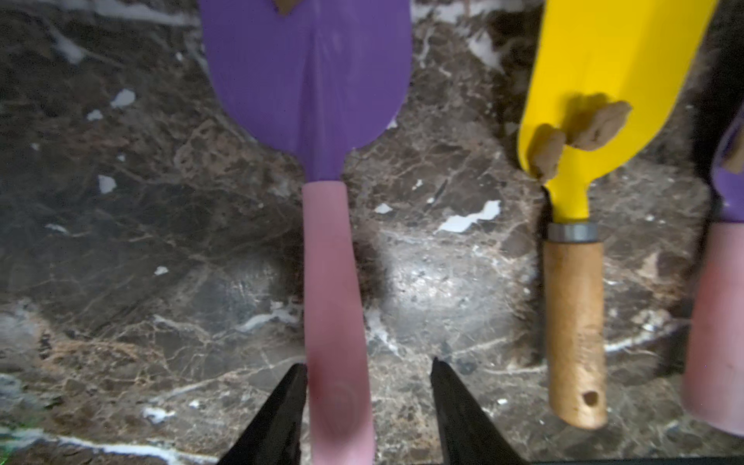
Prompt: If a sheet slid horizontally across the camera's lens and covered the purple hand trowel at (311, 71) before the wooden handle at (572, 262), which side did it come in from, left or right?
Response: left

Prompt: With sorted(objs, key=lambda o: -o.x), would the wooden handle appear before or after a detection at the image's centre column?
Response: before

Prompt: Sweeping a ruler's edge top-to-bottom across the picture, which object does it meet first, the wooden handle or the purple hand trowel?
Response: the purple hand trowel

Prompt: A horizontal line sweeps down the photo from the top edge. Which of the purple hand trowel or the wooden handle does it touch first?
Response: the purple hand trowel

